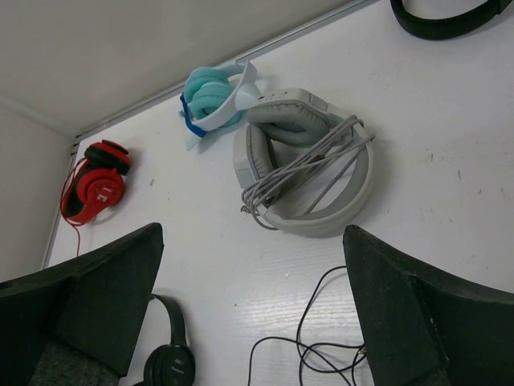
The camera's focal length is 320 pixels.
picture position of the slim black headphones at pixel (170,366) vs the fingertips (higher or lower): lower
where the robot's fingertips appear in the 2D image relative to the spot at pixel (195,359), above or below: above
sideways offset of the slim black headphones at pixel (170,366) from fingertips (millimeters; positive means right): -118
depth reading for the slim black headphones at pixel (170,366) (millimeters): 413
